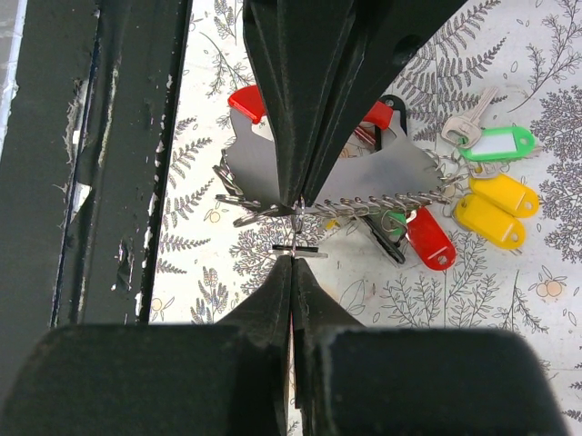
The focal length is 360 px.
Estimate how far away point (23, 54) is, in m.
0.266
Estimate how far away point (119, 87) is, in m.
0.261
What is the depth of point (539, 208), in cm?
23.6
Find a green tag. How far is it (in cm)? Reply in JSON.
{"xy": [504, 143], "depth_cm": 23.6}
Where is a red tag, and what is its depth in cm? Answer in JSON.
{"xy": [429, 241], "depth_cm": 23.1}
